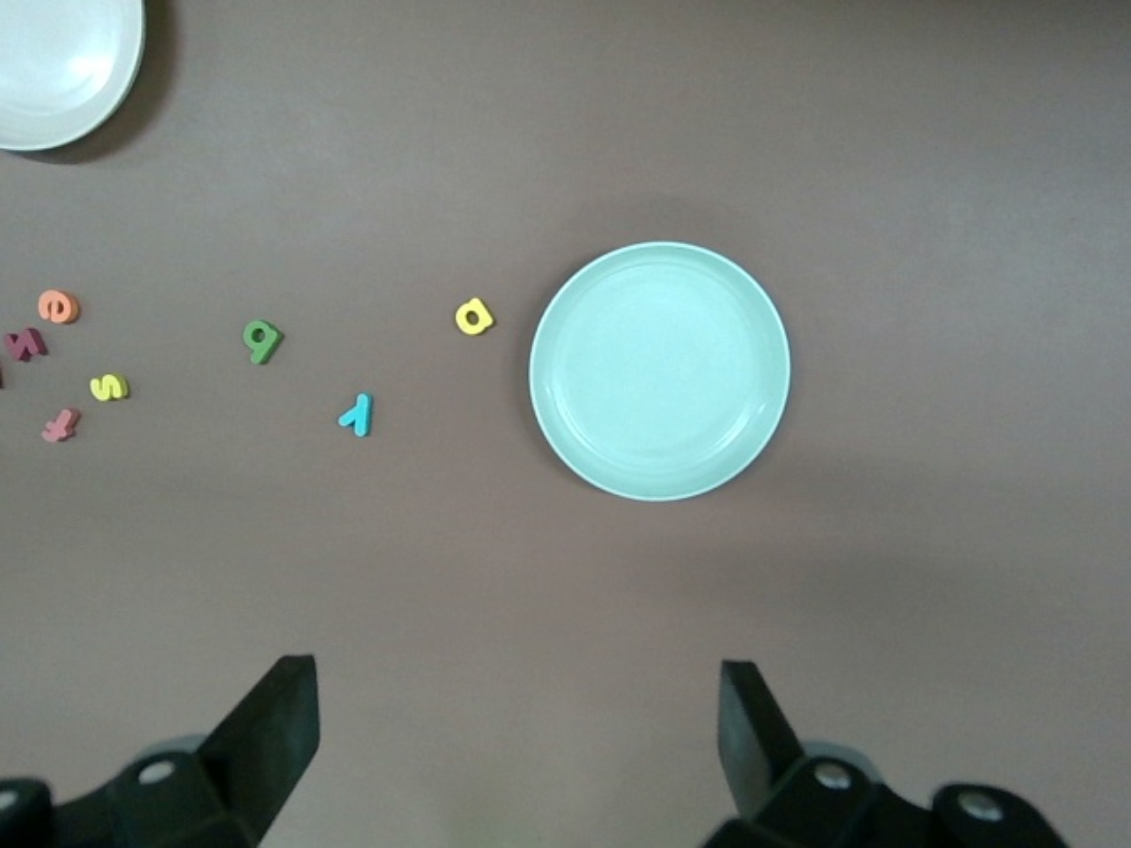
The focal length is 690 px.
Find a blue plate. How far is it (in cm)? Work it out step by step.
Location: (661, 348)
Edge pixels: (531, 371), (789, 371)
Size in pixels = 789 - 531 = 258 px
Real size ≈ 19.7 cm
Distance from the camera = focal length · real size / size in pixels = 690 · 19.7 / 258 = 52.7 cm
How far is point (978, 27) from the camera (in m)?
0.49
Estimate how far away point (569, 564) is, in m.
0.58
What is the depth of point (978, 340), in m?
0.54
